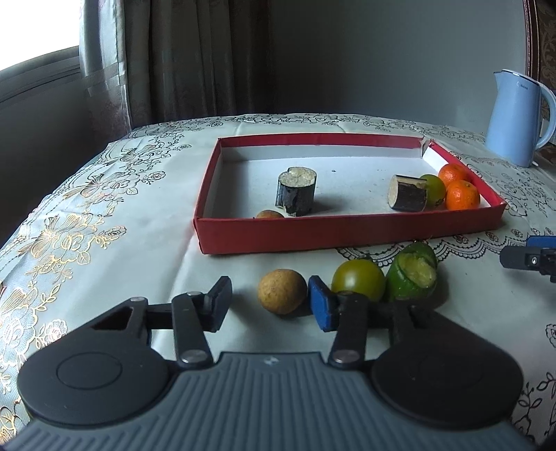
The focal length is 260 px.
object width the brown longan: 1.1in
the small brown fruit at (269, 214) ↔ the green fruit at (433, 189) distance: 7.0in
the cut green lime distance from viewpoint: 5.2in
distance from camera to the green fruit at (433, 189): 9.1in
